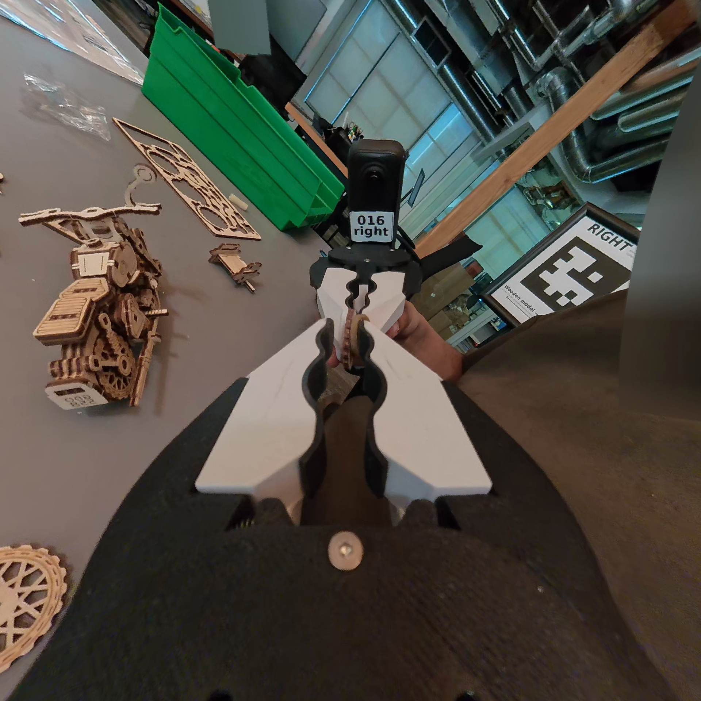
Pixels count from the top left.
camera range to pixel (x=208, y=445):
7.3 cm
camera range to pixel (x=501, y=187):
241.5 cm
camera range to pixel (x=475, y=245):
188.0 cm
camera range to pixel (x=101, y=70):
37.6 cm
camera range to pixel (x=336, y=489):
20.5 cm
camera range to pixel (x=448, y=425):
7.9 cm
